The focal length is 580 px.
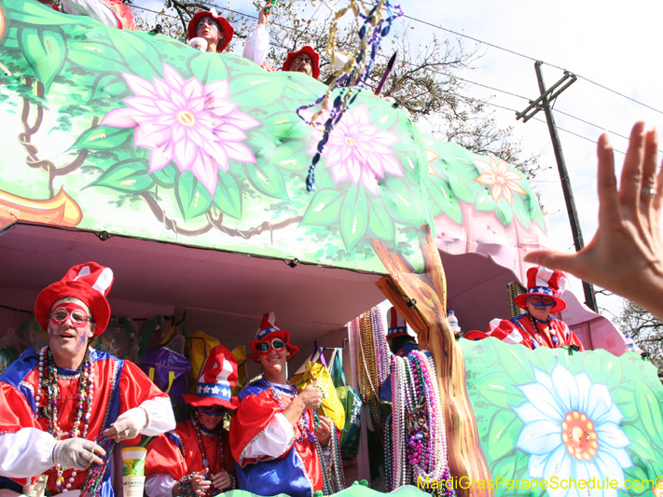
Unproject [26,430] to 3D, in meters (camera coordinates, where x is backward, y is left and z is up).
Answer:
(-2.45, 1.28, -0.76)

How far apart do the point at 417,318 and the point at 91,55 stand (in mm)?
2594

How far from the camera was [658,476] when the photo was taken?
168 inches

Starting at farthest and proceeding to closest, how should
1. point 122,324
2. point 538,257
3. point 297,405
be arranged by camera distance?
point 122,324, point 297,405, point 538,257

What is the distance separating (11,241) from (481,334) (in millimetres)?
3240

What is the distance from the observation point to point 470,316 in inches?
263

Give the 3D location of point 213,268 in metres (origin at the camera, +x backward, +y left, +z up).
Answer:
(-3.88, 0.79, -0.13)

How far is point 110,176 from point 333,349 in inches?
111

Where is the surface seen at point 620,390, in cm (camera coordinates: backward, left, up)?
(-446, -224, -110)

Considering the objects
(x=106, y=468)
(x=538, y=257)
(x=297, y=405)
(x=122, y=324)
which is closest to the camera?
(x=538, y=257)

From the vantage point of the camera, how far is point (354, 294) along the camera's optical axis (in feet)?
14.8

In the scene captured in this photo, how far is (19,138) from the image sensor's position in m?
3.03

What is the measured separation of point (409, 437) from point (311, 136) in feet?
6.83

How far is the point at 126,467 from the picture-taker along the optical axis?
2.81m

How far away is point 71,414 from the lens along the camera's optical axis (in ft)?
9.18

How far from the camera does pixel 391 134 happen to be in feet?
14.6

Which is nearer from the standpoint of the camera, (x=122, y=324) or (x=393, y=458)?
(x=393, y=458)

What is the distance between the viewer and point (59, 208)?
2.98m

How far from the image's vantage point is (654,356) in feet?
53.5

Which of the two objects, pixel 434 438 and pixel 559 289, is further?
pixel 559 289

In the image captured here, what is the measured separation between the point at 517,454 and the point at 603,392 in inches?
42.6

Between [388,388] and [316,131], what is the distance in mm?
2106
